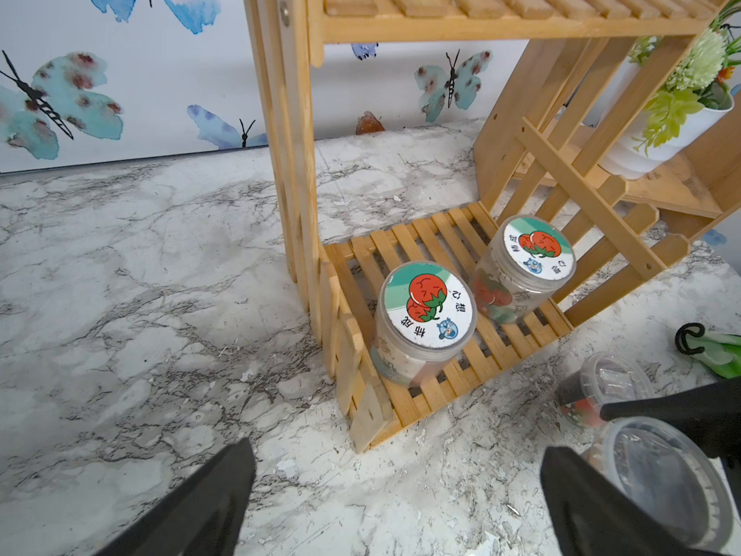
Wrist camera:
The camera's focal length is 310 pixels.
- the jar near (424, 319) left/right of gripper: Right.
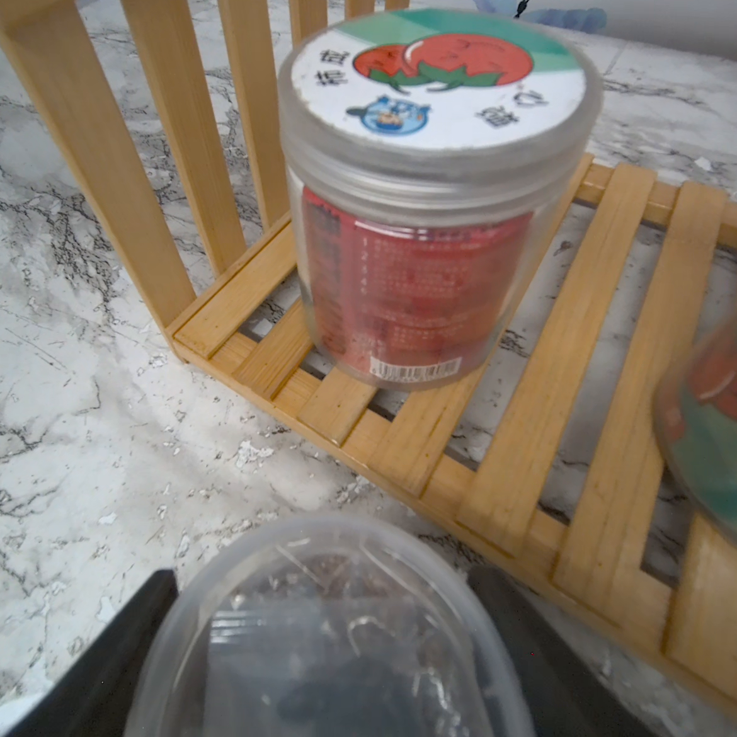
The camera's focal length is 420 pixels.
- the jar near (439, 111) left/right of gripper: Right.
